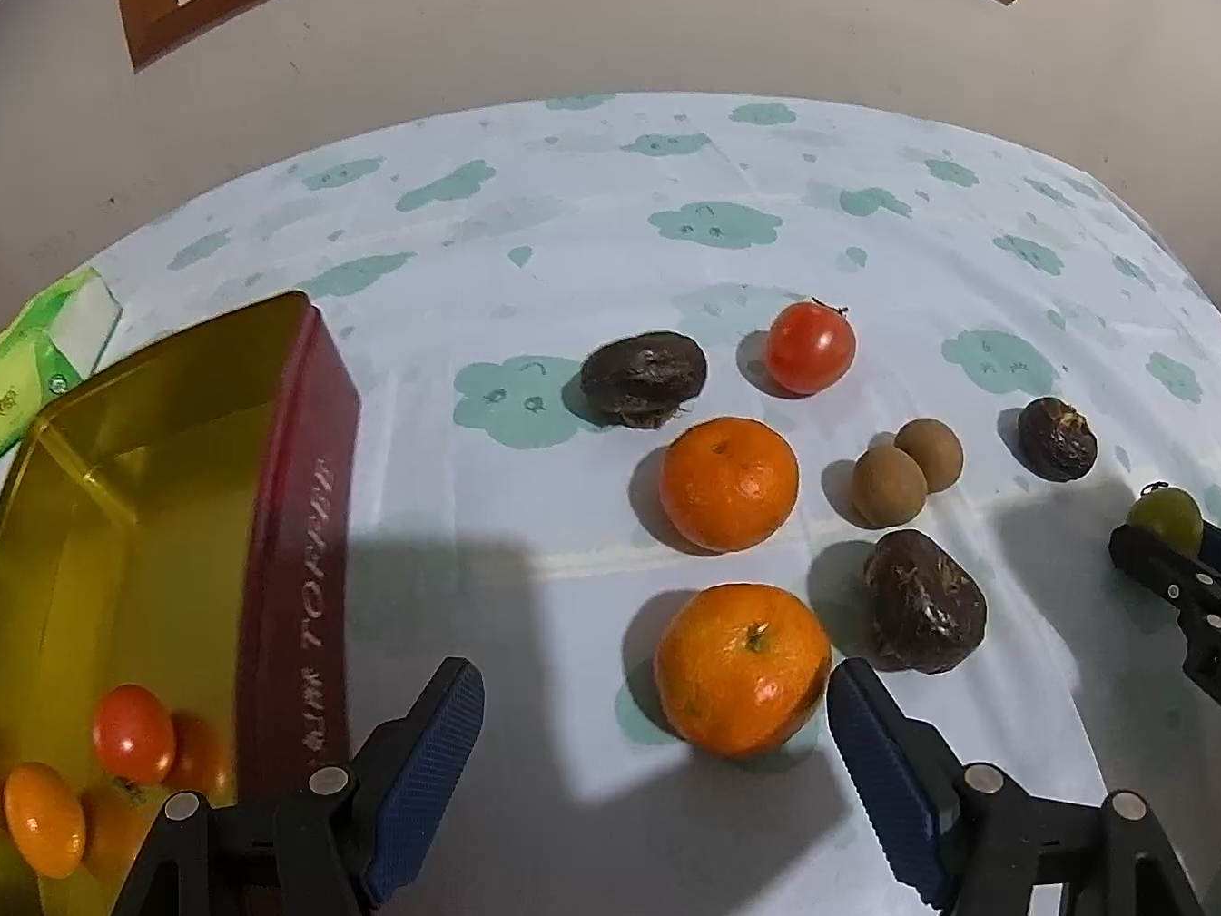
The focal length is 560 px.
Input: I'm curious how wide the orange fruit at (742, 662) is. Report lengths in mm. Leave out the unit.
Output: 37
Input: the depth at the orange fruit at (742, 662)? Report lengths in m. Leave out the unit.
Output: 0.11
